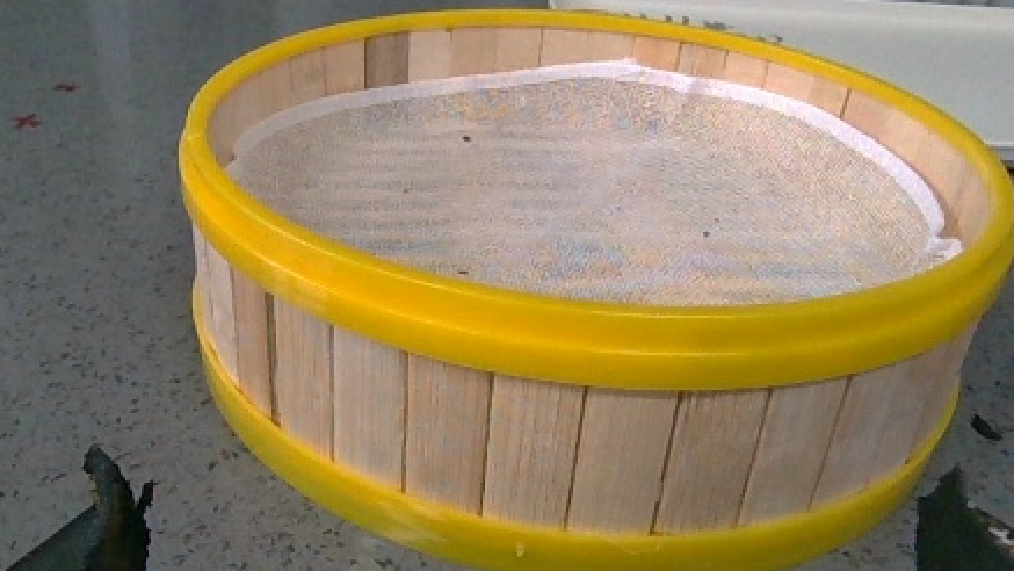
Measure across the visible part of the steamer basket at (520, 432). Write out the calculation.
Actual size: about 17.1 cm
Opposite edges: (198, 256), (966, 341)
Size in the image = sqrt((966 - 198)^2 + (341 - 256)^2) = 773 px
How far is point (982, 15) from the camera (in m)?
0.648
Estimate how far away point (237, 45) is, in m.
0.531
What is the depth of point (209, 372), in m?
0.239
